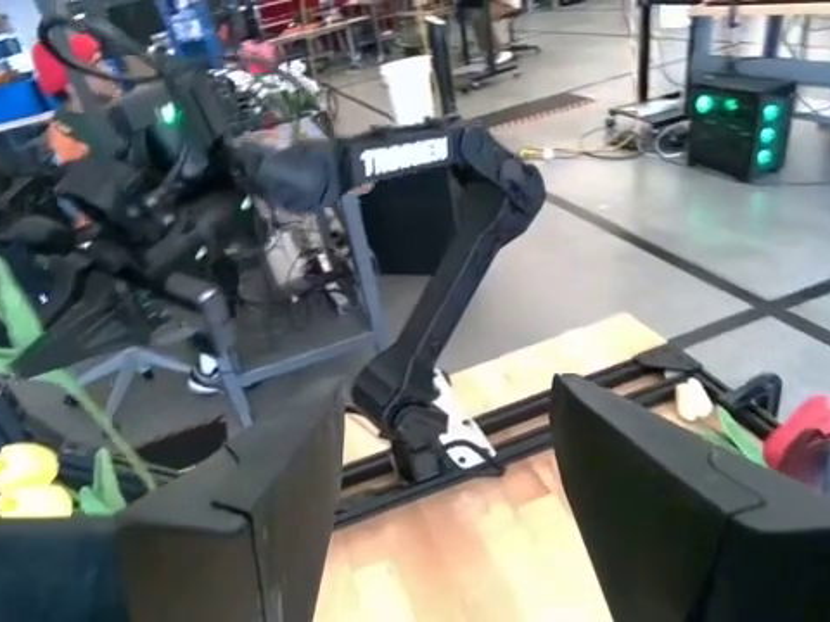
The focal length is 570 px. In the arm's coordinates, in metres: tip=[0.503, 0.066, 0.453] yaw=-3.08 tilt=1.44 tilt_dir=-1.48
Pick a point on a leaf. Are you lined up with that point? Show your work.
Leaf: pixel (21, 318)
Where the gripper would land if lowered straight down: below the picture
Gap right in the picture ≈ -0.254 m
Gap up in the picture ≈ 0.214 m
Picture right, in the arm's axes = (cos(yaw), sin(yaw)) = (cos(-3.08), sin(-3.08)) = (-0.998, -0.062)
Picture up, in the arm's axes = (-sin(yaw), cos(yaw)) = (0.062, -0.998)
Move = gap right · picture right + gap up · picture up = -0.254 · (-0.998, -0.062) + 0.214 · (0.062, -0.998) = (0.267, -0.198) m
Goal = tip + move = (0.503, 0.066) + (0.267, -0.198) = (0.770, -0.132) m
Length of the move = √(0.267² + (-0.198)²) = 0.332 m
Lined up (within 0.02 m)? 0.332 ≥ 0.02, so no
